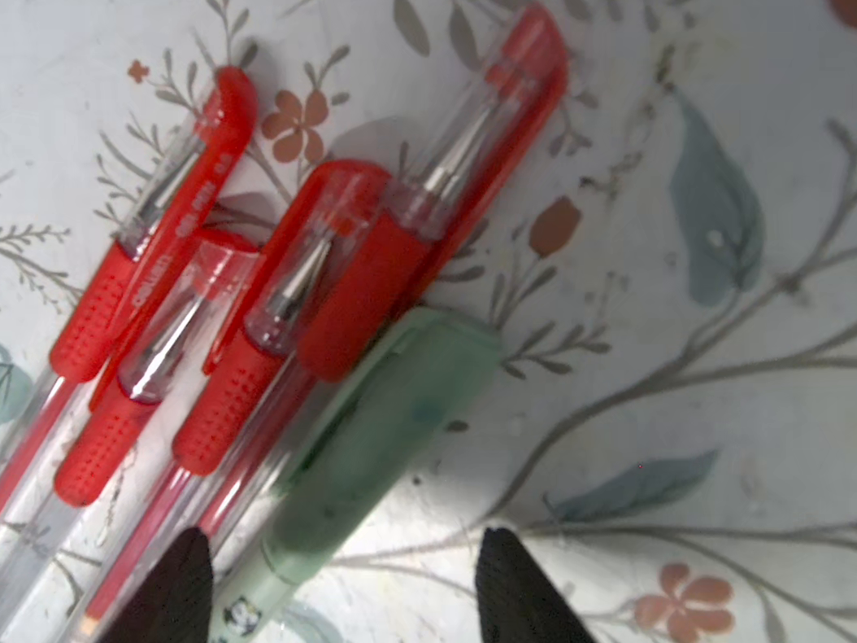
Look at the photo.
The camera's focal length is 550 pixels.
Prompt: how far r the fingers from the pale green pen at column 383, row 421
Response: From the fingertips, the distance to the pale green pen at column 383, row 421 comes to 1 inch.

